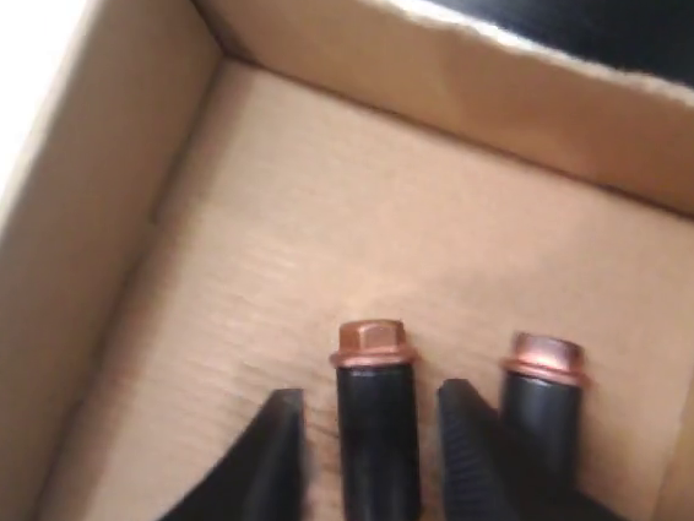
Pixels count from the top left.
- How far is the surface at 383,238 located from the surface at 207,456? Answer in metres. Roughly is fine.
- Roughly 0.06 m.
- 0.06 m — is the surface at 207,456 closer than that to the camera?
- No.
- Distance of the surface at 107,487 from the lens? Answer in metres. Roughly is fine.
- Roughly 0.13 m.
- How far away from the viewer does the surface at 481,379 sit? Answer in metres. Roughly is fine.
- Roughly 0.13 m.
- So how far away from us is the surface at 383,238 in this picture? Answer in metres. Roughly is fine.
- Roughly 0.13 m.
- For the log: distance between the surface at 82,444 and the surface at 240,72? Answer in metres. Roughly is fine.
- Roughly 0.09 m.
